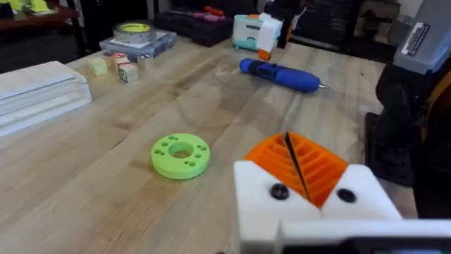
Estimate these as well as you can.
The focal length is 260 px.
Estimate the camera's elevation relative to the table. ~28.3cm
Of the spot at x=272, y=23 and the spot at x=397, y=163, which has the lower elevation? the spot at x=397, y=163
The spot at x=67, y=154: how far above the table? ~0.0cm
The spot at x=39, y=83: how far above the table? ~5.0cm
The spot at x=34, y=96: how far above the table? ~3.3cm
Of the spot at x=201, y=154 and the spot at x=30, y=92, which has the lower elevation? the spot at x=201, y=154
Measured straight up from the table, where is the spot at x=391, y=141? ~3.3cm
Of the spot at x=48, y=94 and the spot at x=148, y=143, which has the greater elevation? the spot at x=48, y=94
